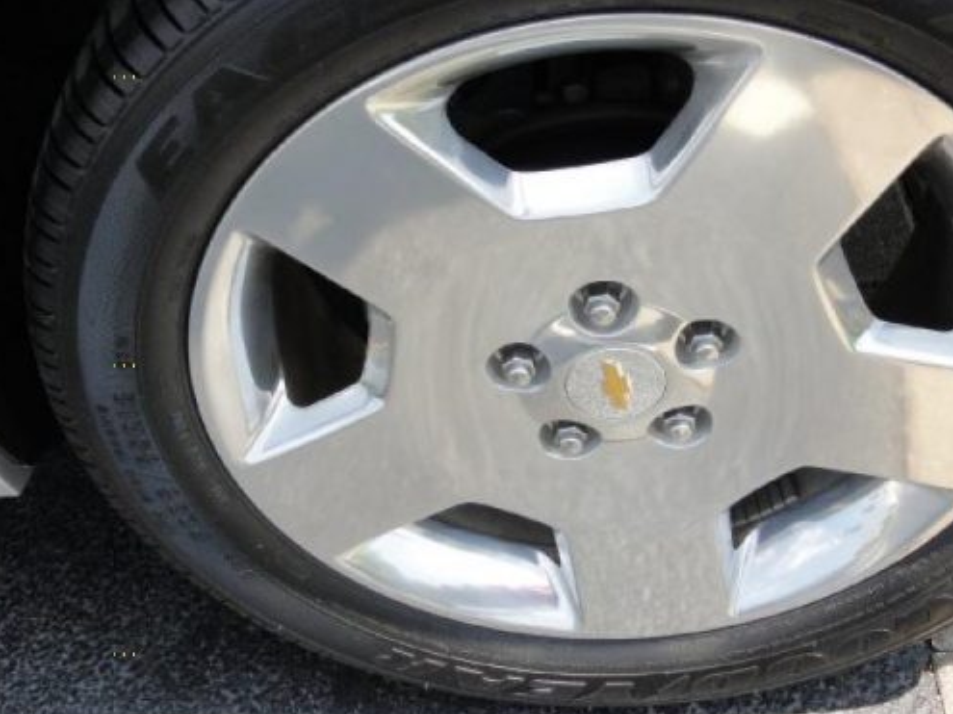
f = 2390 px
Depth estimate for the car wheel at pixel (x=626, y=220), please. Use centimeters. Its depth is about 133.2 centimeters.
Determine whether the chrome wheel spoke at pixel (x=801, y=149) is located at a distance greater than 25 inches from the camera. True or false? true
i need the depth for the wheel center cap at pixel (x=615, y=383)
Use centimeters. I'd estimate 139.5 centimeters.
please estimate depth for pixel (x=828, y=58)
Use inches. 50.7 inches from the camera.
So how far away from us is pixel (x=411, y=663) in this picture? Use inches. Its depth is about 59.6 inches.
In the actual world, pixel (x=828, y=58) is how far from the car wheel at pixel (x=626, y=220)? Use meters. It's about 0.144 meters.
